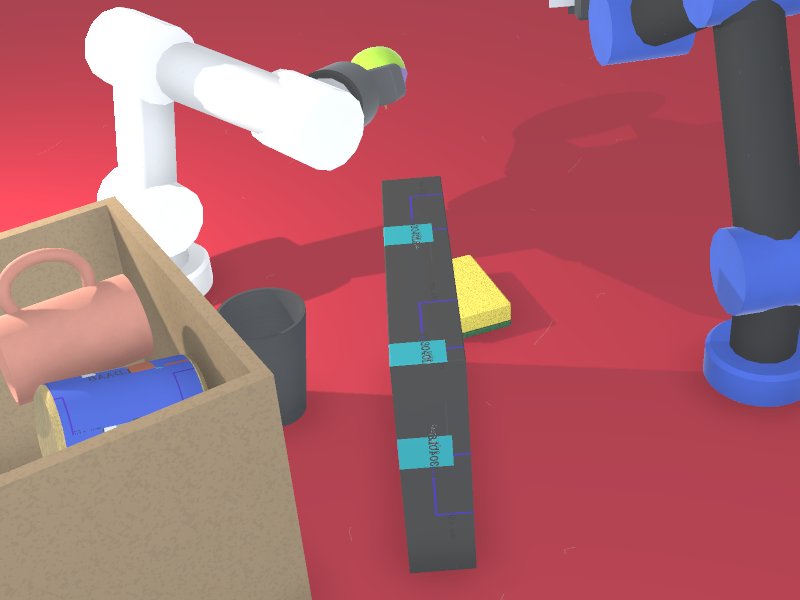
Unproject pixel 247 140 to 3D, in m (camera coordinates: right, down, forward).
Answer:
(-0.204, -0.213, 1.522)

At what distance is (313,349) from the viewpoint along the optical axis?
3.668ft

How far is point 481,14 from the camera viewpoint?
1.850 m

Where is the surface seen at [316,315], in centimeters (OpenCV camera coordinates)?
(-8.6, 1.6, 116.7)

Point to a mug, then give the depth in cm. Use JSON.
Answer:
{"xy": [69, 327], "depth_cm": 80.5}

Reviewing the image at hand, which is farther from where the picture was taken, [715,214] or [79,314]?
[715,214]

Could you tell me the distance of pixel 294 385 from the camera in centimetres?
100.3

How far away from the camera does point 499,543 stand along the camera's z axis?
88.7cm

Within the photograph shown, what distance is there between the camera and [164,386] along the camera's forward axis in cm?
79.7

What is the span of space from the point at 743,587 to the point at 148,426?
44.9 centimetres

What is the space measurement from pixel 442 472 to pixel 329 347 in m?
0.332

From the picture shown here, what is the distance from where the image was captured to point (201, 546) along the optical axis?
759 millimetres

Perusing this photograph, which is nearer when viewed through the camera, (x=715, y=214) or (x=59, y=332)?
(x=59, y=332)

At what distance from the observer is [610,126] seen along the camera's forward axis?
1477 mm

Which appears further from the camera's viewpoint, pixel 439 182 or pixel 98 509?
pixel 439 182

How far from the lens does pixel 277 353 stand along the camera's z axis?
96.8 cm

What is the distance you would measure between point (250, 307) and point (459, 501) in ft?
0.978

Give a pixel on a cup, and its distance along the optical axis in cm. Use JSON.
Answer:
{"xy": [277, 348], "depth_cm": 96.5}

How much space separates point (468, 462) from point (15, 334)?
32.9 centimetres
